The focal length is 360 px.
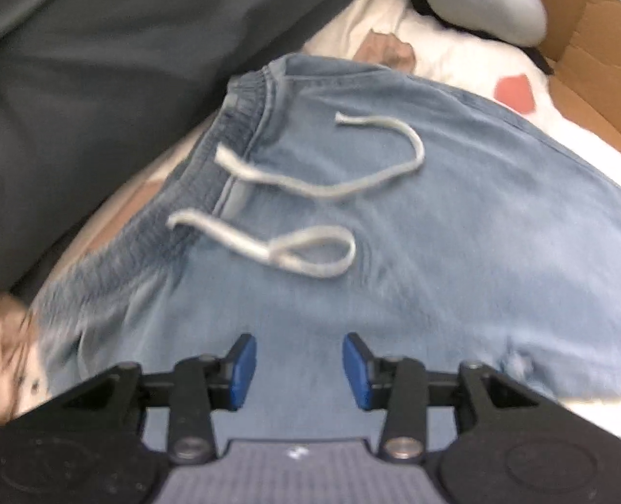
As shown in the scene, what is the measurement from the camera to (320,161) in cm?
30.3

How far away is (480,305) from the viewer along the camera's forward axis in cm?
26.8

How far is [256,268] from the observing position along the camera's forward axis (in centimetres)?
26.5

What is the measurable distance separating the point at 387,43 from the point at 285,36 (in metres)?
0.112

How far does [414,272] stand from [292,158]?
0.138 m

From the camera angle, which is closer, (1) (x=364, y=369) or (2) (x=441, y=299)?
(1) (x=364, y=369)

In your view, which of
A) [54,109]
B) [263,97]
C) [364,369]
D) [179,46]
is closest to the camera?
[364,369]

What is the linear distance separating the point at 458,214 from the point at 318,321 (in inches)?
5.87

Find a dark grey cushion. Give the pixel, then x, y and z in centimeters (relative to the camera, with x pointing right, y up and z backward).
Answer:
[57,85], at (-19.1, 12.8, -20.7)

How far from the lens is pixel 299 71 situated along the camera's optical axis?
32.8 cm

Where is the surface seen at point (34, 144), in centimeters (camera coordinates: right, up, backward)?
(-21.2, 8.4, -21.3)

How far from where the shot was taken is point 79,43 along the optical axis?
0.661 feet

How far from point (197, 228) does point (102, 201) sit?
124 mm

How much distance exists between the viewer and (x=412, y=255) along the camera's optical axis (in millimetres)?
279

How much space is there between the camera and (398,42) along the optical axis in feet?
1.153

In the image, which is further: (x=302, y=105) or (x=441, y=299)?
(x=302, y=105)

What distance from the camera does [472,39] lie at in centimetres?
35.8

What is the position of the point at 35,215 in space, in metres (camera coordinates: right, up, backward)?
(-0.228, 0.031, -0.241)
